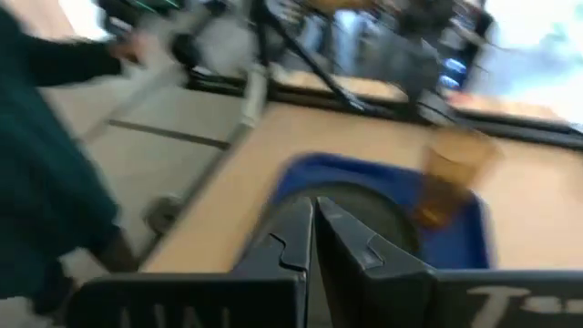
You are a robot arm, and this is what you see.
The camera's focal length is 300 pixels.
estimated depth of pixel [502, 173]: 23.9 inches
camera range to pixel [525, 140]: 26.6 inches
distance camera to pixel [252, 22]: 27.3 inches
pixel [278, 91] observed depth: 34.3 inches
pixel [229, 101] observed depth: 34.6 inches
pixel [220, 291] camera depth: 1.4 inches
